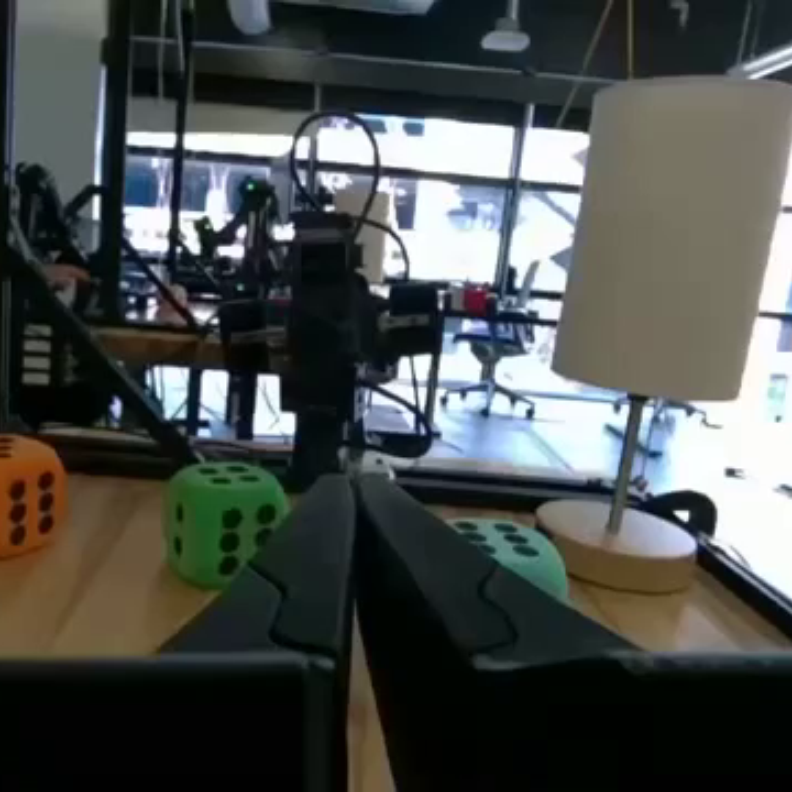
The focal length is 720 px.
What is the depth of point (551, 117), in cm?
459.1
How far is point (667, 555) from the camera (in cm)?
60.5
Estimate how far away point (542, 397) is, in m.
4.765
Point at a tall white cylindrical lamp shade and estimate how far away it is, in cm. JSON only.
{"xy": [687, 232], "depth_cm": 53.9}
